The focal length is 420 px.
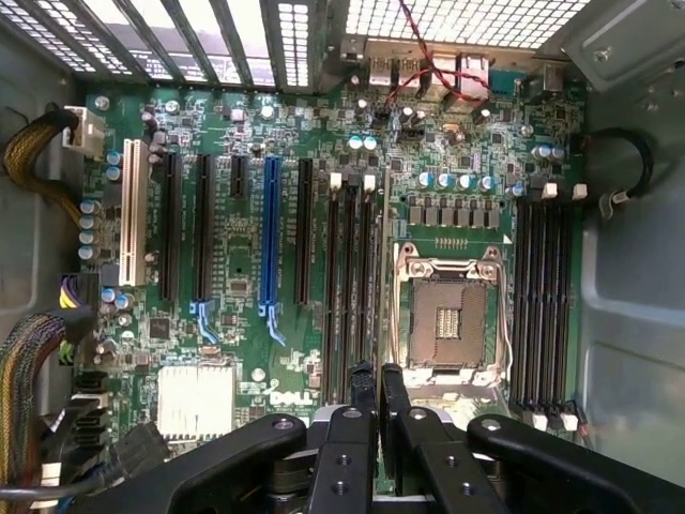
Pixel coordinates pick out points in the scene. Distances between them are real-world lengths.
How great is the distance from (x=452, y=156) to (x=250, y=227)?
0.451 feet

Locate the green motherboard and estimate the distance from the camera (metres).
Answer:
(241,283), 0.265 metres

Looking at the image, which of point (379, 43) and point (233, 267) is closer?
point (379, 43)

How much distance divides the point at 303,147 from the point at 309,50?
0.07m

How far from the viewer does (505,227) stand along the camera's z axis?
10.92 inches

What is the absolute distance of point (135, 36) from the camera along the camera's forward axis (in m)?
0.20

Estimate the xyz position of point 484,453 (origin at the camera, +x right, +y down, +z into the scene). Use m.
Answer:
(0.034, 0.046, 0.099)

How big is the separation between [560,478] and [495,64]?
241mm

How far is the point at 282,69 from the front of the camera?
23.1 cm

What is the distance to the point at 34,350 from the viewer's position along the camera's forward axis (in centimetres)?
17.8

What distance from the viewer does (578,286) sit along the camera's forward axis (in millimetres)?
281

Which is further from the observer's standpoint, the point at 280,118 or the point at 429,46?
the point at 280,118

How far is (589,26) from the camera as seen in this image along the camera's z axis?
0.678 ft

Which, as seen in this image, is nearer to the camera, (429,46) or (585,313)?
(429,46)

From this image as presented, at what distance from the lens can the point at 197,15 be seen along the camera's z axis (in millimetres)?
185

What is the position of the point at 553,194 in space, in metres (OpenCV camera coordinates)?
(0.132, -0.042, 0.261)

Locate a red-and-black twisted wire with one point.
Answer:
(432, 69)

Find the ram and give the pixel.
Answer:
(384, 278)

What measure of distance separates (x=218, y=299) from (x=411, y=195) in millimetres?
139

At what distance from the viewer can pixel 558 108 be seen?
281mm

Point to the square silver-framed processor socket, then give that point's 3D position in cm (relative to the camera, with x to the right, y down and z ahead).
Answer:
[450,315], at (7.0, 3.5, 27.3)

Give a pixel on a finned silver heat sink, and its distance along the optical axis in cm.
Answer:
(195, 402), 25.4 cm
